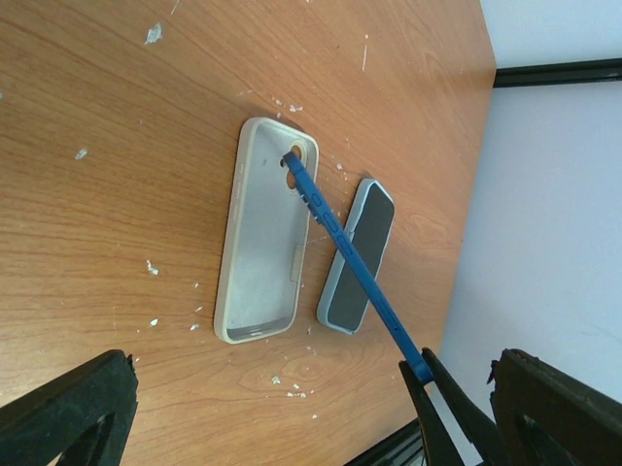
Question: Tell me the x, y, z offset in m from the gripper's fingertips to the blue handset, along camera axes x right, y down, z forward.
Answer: [0.001, -0.055, 0.111]

